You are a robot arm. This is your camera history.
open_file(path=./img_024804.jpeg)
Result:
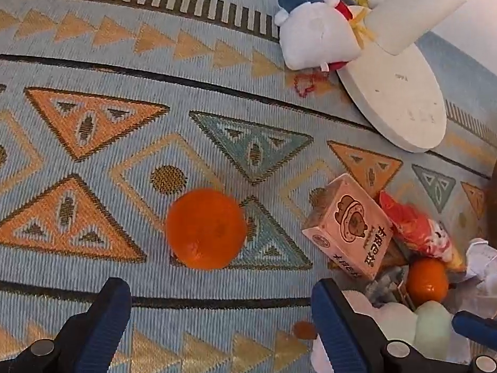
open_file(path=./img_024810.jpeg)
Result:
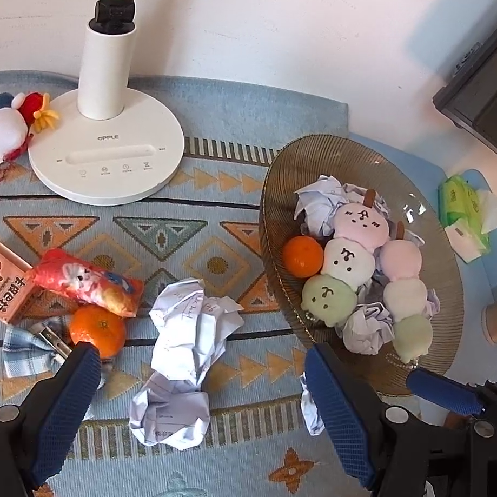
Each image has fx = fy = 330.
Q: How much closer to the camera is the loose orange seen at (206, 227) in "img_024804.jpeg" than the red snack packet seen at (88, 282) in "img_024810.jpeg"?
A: 7.4 centimetres
